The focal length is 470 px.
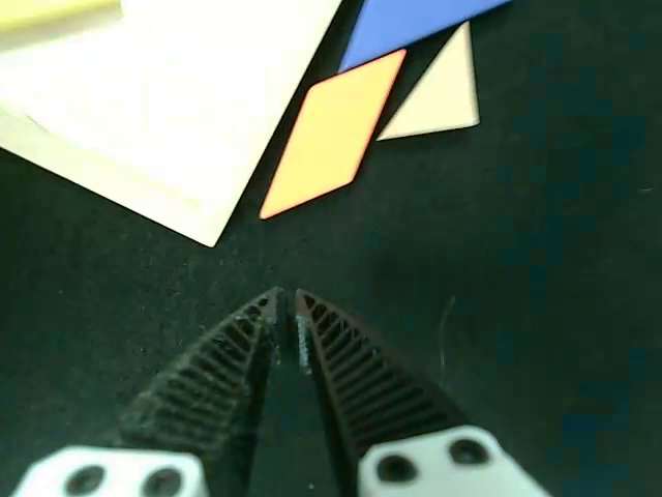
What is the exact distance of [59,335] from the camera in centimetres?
17.2

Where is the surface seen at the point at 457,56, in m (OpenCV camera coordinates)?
(0.048, -0.066, 0.170)

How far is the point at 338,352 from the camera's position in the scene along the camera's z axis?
4.21 inches

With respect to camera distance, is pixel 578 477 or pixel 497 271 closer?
pixel 497 271

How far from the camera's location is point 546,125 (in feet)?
0.60

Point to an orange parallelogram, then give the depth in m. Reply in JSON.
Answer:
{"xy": [333, 136], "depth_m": 0.168}

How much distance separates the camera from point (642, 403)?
215 mm

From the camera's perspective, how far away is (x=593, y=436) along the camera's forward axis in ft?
0.70

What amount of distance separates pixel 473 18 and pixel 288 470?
190 millimetres

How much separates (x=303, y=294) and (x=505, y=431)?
133mm

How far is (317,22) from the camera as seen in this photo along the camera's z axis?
16.1cm

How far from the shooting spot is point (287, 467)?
195mm

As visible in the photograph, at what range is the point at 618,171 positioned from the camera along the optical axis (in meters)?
0.19

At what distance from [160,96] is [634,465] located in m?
0.26

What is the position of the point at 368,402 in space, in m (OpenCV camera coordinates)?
(0.008, 0.031, 0.091)

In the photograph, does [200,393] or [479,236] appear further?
[479,236]

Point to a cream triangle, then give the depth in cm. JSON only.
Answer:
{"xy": [440, 98], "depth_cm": 17.1}

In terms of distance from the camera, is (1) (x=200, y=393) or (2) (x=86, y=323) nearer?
(1) (x=200, y=393)

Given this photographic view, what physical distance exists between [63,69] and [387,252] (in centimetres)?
12.9
